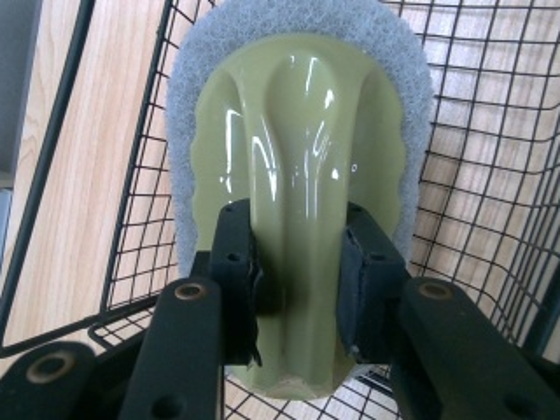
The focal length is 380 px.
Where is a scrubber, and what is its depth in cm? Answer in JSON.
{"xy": [300, 97], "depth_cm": 8.4}
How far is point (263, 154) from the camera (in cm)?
8.5
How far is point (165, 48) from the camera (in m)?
0.245
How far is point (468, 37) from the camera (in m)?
0.166
